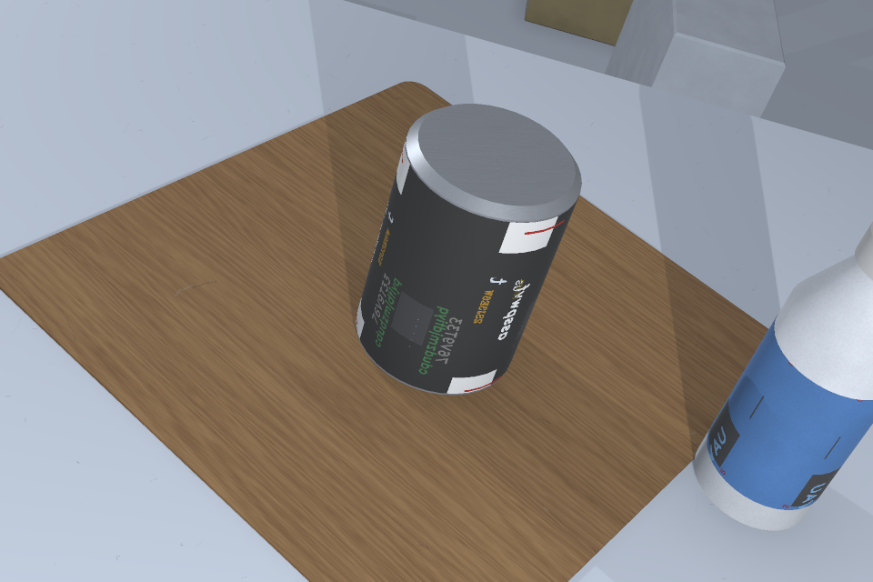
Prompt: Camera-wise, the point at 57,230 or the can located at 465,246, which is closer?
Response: The can located at 465,246

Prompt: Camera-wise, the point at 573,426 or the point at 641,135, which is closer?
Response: The point at 573,426

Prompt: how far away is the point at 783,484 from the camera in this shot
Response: 0.521 m

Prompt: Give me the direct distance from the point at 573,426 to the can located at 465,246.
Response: 0.115 m

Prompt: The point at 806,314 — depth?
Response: 0.485 m

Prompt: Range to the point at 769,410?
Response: 0.506 m

